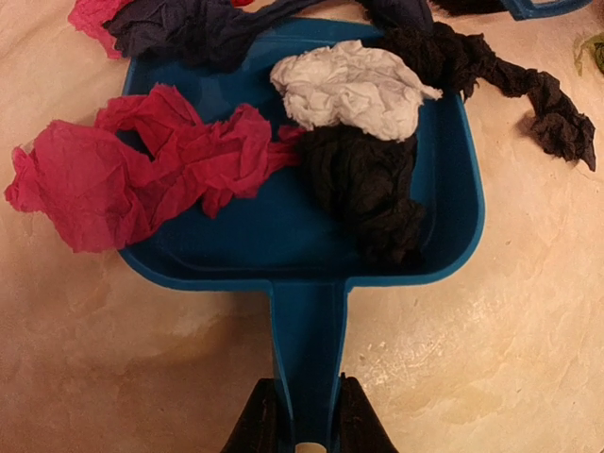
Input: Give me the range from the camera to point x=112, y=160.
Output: 8.1cm
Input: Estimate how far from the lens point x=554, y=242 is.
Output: 12.2cm
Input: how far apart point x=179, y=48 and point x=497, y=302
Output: 15.4cm
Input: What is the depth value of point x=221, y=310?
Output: 10.5cm
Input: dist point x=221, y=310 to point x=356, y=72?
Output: 8.8cm
